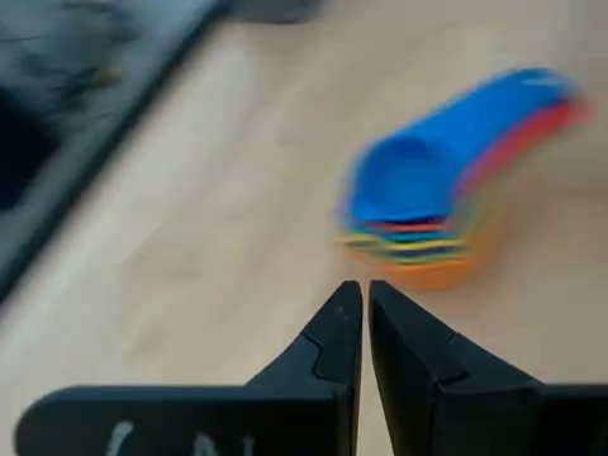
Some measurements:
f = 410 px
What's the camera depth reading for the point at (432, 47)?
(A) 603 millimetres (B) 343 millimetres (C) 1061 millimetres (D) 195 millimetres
B

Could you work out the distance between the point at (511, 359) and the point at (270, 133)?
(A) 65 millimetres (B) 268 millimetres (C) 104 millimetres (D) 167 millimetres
B

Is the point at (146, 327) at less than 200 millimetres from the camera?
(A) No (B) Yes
A

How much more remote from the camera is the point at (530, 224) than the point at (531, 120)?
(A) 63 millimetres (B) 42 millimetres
B

